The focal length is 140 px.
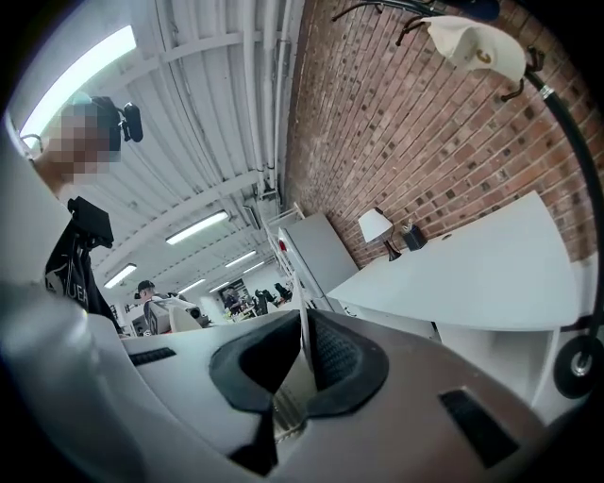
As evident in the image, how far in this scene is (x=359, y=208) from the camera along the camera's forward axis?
3.944ft

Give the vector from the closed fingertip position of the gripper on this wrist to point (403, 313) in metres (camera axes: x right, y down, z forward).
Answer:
(0.302, 0.160, 0.234)

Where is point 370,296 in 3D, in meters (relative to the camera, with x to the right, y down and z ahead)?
(0.312, 0.257, 0.598)

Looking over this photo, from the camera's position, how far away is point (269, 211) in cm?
335.8

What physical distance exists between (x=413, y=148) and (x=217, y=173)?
247.7cm

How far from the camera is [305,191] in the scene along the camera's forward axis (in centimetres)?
198.9

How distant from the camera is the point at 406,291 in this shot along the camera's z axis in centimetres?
43.7

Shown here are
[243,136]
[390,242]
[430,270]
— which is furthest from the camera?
[243,136]

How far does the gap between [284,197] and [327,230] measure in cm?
173.0

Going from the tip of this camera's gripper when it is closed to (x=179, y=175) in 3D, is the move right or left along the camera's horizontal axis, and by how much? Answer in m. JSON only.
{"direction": "left", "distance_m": 1.775}

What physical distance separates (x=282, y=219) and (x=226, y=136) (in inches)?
58.10

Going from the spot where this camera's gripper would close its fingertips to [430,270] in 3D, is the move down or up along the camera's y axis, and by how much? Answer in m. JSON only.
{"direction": "down", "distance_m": 0.060}

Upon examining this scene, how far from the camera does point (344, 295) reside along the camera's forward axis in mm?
831

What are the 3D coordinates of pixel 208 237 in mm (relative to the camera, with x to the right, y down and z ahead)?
(-2570, -106, 3451)

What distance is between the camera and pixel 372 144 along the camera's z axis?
0.77 m

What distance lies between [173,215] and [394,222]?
3.11 metres

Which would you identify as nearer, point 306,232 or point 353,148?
point 353,148

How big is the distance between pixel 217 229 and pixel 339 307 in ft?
11.35

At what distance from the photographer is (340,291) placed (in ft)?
3.15

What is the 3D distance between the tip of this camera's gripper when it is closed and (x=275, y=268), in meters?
4.81

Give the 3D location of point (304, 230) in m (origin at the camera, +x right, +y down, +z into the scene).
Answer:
(0.017, -0.116, 1.568)

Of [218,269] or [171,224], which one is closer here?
[171,224]

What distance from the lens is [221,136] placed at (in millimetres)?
1473

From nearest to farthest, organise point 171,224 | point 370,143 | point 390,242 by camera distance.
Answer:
point 370,143
point 390,242
point 171,224

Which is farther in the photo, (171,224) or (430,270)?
(171,224)

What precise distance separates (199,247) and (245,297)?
2.15 metres

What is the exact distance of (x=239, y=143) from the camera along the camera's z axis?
5.664ft
